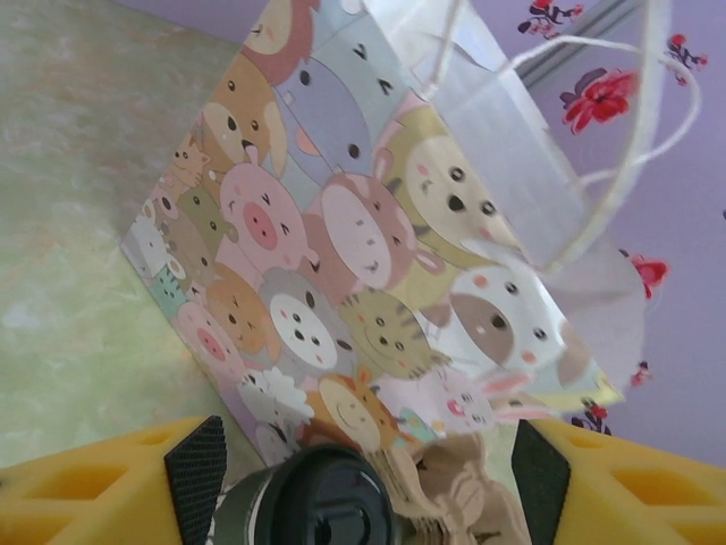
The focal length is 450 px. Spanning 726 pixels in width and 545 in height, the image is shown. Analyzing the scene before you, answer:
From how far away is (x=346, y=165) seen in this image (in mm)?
187

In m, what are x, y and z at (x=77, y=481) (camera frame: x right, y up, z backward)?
(-0.045, -0.033, -0.070)

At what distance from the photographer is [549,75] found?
2.354 feet

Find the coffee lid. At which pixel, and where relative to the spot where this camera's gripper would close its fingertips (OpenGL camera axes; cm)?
(330, 500), offset (-1.8, -9.0, -13.8)

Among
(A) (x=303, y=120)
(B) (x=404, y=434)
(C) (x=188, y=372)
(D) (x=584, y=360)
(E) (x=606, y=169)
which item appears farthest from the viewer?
(E) (x=606, y=169)

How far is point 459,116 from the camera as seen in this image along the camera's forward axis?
0.268 metres

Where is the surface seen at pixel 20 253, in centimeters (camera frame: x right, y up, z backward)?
(-22.9, 1.2, -29.5)

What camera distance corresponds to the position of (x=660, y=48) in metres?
0.614

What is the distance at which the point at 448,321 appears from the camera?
19.2 centimetres

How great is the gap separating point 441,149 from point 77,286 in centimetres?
27.7

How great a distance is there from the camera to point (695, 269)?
599 millimetres

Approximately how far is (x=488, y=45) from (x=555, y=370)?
0.594 feet

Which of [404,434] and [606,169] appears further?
[606,169]

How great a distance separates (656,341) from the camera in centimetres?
63.5

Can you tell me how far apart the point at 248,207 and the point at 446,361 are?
12.6 centimetres

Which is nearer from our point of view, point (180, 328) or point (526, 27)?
point (180, 328)

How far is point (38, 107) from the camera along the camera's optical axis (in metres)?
0.339

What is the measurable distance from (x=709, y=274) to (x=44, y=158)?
0.752 metres
